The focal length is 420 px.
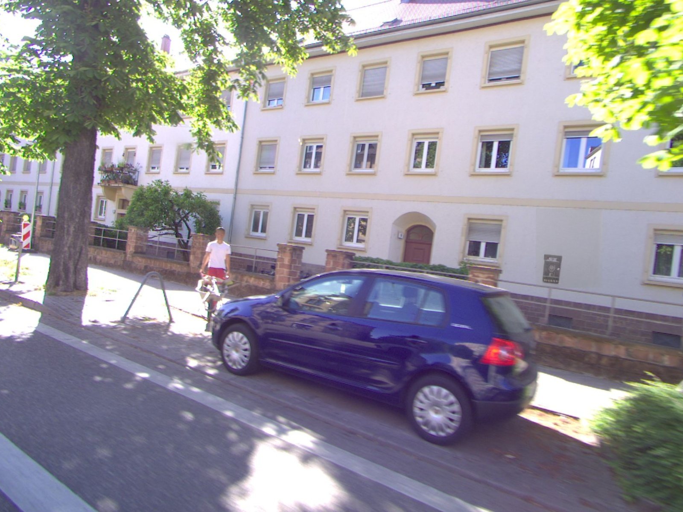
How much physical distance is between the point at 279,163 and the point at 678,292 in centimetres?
1584

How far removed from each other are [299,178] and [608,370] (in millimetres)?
14748

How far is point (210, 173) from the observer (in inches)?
886

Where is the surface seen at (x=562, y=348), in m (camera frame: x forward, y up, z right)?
(7.38, -1.61, 4.00)

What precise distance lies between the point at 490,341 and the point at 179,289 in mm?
10335

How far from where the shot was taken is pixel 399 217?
53.4 ft

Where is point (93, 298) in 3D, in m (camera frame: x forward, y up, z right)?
(8.69, -0.82, -4.98)

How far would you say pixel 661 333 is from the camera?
11354mm

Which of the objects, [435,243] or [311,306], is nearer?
[311,306]

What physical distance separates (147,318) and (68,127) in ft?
13.0

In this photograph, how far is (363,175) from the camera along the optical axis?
1730cm

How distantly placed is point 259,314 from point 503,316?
2.74 meters

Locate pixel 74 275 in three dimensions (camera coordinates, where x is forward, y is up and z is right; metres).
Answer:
(8.88, -0.40, -5.46)

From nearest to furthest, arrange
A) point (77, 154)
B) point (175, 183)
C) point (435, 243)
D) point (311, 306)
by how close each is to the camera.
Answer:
point (311, 306) < point (77, 154) < point (435, 243) < point (175, 183)

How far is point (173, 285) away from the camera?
13.0 metres

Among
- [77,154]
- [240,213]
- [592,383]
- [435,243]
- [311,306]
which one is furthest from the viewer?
[240,213]

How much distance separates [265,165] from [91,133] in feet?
39.4

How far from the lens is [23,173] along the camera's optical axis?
3536 centimetres

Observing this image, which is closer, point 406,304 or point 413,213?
point 406,304

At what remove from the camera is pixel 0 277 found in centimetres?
1010

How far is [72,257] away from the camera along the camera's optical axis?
28.9 feet

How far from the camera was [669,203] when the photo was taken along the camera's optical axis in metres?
11.5

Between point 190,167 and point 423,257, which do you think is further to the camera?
point 190,167
